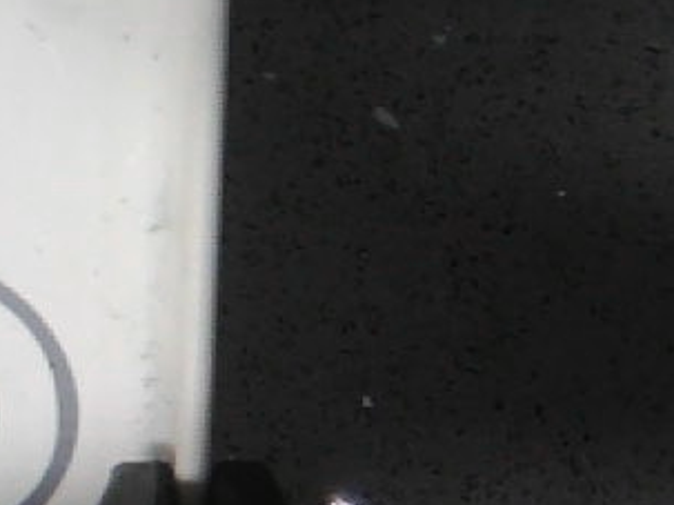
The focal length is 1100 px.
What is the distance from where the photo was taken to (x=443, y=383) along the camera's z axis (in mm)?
278

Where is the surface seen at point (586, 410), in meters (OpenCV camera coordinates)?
(0.060, 0.039, 0.279)

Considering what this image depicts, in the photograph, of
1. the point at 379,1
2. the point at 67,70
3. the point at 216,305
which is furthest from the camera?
the point at 379,1

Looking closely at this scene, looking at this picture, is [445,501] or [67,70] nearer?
[67,70]

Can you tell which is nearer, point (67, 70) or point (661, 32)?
point (67, 70)

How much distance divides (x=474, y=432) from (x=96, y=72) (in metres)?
0.169

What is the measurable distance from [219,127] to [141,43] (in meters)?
0.137

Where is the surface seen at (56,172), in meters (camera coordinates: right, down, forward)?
(-0.036, -0.010, 0.139)

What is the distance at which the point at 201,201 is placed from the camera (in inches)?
6.50

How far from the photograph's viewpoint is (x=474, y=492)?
27.8 centimetres

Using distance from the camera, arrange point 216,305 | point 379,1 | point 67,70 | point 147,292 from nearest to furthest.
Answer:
point 147,292 < point 67,70 < point 216,305 < point 379,1

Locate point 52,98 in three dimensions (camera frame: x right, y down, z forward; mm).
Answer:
(-36, -20, 137)

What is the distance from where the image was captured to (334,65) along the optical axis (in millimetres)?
289

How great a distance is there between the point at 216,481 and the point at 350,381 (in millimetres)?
183

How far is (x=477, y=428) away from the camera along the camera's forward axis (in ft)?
0.913

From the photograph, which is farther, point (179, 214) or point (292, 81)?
point (292, 81)

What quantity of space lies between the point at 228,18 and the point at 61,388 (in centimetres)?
16.6

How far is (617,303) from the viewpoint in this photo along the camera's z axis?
0.280m

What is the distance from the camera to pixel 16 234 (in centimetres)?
14.0

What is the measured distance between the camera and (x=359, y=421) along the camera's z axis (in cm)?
27.8

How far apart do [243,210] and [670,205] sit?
0.102 metres

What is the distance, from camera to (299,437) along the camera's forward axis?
0.908 feet
